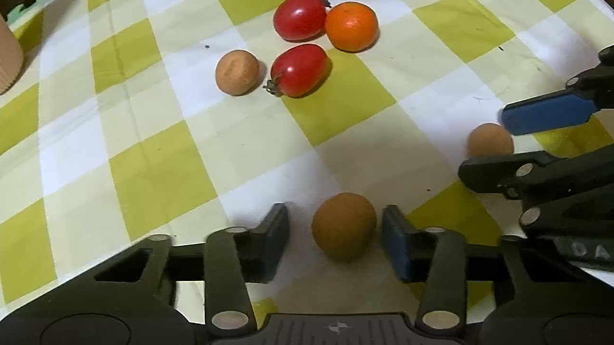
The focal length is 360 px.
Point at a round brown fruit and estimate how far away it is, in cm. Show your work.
Location: (344, 225)
Opposite edges: (321, 250), (370, 202)
Size in the image = sqrt((370 - 321)^2 + (250 - 202)^2) = 69 px
Physical size ≈ 2.9 cm
Depth = focal length * physical size / size in the image = 360 * 2.9 / 69 = 15.1 cm
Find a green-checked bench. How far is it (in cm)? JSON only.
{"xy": [148, 173], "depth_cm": 18.1}
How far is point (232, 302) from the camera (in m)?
0.068
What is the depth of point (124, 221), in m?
0.166
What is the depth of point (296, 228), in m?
0.168
